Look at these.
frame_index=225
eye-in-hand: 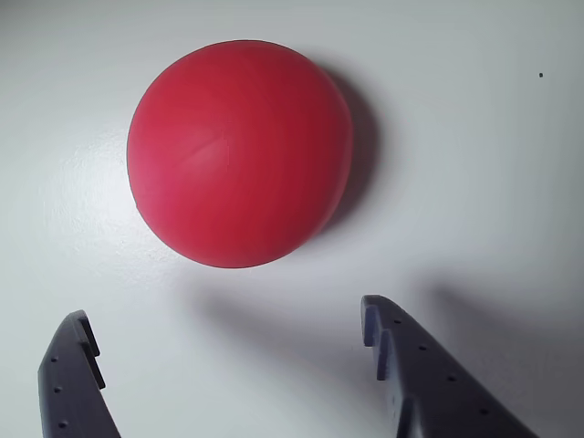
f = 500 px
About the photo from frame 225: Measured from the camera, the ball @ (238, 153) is 0.102 m away.
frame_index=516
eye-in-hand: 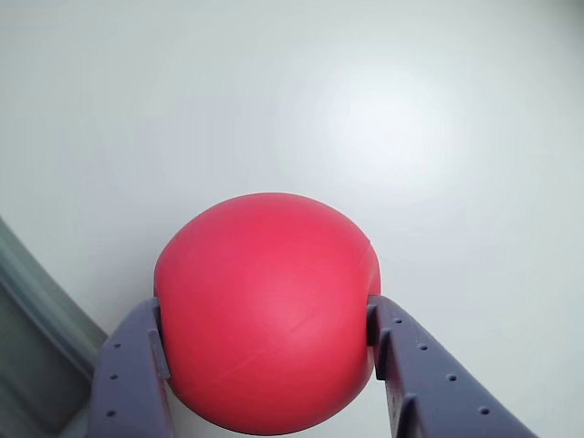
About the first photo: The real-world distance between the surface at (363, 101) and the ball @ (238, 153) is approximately 0.063 m.
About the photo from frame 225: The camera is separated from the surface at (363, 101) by 0.153 m.
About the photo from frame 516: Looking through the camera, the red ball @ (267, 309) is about 0.113 m away.
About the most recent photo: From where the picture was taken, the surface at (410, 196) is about 0.253 m away.
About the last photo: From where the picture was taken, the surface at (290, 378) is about 0.112 m away.
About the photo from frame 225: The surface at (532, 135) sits 0.153 m from the camera.
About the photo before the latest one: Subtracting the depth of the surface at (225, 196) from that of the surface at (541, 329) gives 0.051 m.
